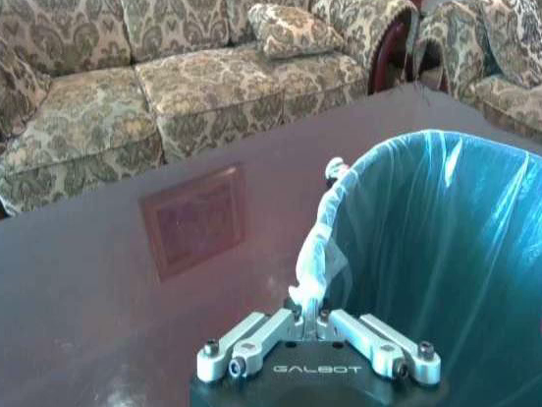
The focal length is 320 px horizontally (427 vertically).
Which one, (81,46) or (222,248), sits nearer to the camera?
(222,248)

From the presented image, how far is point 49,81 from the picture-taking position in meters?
1.46

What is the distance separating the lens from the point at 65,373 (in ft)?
1.79

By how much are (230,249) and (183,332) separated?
0.603 feet

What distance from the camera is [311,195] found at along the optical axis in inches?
33.81

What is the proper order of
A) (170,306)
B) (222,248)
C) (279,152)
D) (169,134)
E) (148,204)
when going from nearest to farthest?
(170,306)
(222,248)
(148,204)
(279,152)
(169,134)

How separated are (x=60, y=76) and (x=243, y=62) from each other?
84.6 centimetres

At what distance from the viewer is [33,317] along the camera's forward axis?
0.62 metres

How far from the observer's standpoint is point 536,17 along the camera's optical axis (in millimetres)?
1593

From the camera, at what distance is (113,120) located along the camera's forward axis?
124.2cm

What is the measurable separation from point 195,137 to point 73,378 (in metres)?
0.90

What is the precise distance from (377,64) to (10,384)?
67.59 inches

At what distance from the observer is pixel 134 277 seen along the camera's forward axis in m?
0.68

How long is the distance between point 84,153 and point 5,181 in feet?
0.78

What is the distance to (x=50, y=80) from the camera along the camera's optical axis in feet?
4.85

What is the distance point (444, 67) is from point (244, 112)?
3.557 feet

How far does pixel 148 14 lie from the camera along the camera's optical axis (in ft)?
5.37

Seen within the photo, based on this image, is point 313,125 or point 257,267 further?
point 313,125

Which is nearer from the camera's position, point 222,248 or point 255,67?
point 222,248

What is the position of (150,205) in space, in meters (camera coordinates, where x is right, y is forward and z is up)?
(-0.309, 0.845, -0.004)

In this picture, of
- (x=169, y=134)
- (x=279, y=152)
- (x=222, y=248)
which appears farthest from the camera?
(x=169, y=134)

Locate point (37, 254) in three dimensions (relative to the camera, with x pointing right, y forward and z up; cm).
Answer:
(-51.6, 73.8, -8.4)

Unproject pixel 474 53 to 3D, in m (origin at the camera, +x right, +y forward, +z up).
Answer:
(1.030, 1.536, 0.568)
